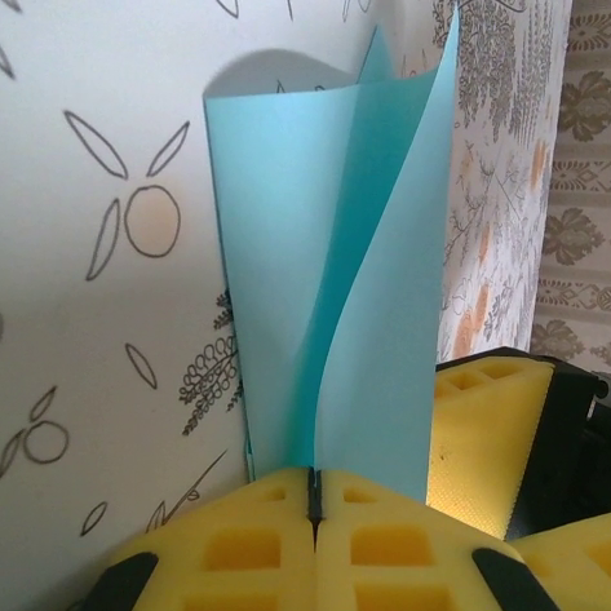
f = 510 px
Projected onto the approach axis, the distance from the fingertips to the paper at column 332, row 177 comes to 22 millimetres.
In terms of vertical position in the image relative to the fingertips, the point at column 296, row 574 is further down.
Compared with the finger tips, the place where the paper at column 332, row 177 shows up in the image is higher.
